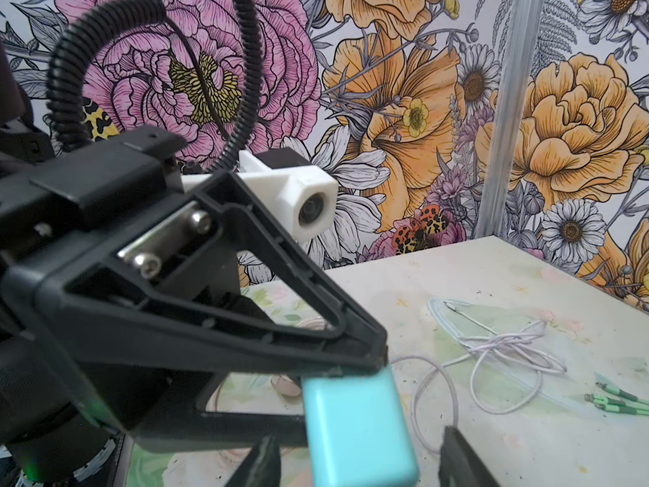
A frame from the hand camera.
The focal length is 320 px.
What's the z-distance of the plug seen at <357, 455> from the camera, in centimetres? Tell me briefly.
From the lens, the plug seen at <357, 455> is about 8 cm away.

